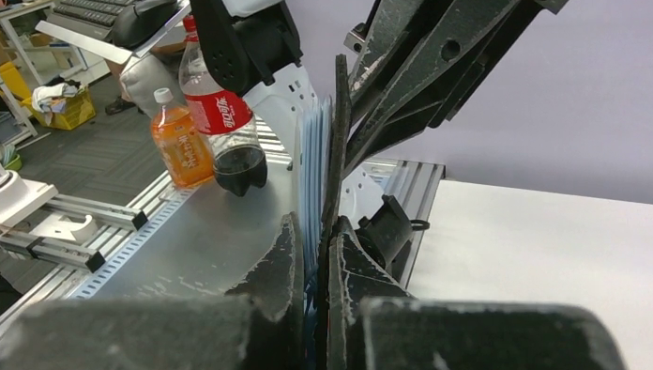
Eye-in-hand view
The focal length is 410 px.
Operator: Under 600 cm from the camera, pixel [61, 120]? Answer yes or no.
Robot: Yes.
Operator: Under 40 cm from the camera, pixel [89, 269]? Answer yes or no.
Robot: No.
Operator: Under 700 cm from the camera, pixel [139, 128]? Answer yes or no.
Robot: Yes.
